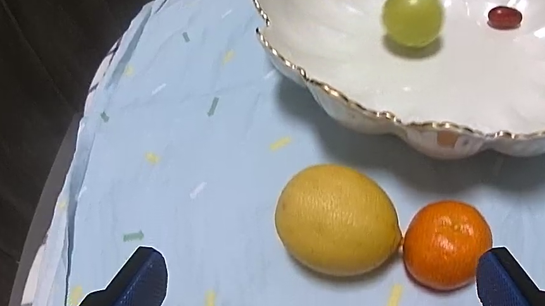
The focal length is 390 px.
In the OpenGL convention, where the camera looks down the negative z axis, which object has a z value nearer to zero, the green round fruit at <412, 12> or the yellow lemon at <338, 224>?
the yellow lemon
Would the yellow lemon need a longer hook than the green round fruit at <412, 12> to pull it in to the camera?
no
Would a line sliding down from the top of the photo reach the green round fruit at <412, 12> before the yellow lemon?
yes
